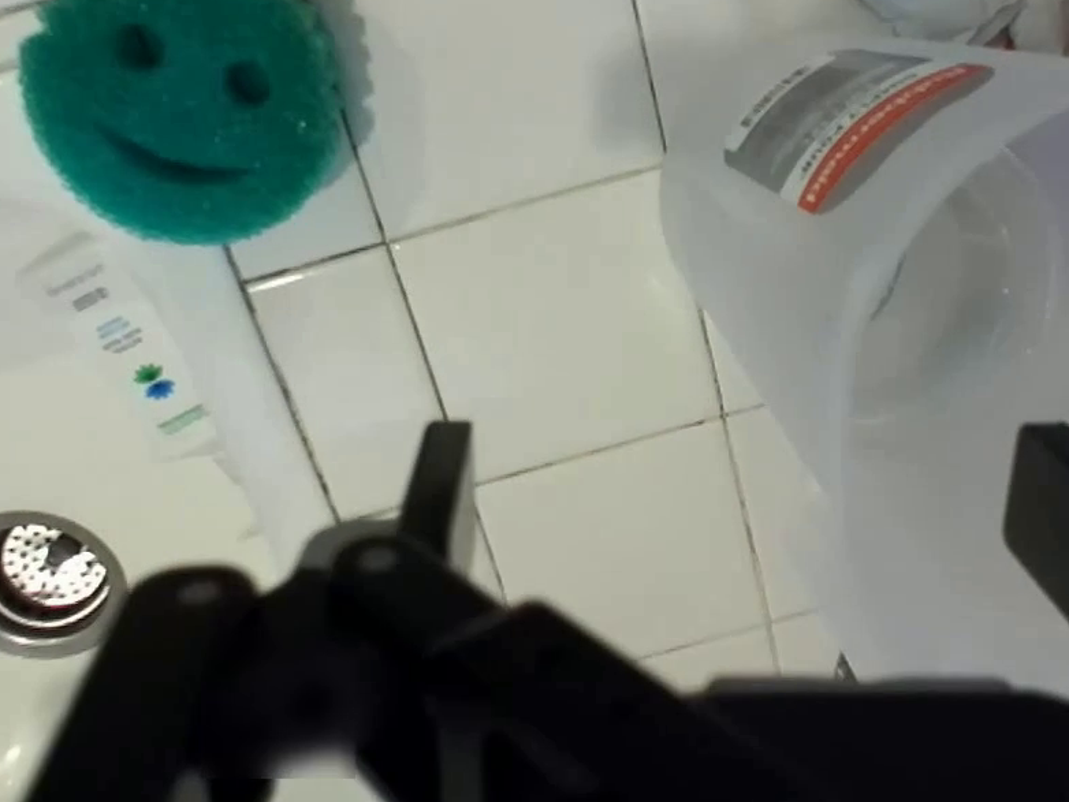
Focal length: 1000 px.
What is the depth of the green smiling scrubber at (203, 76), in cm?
30.9
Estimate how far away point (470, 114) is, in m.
0.364
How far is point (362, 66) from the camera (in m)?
0.354
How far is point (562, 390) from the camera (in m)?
0.408
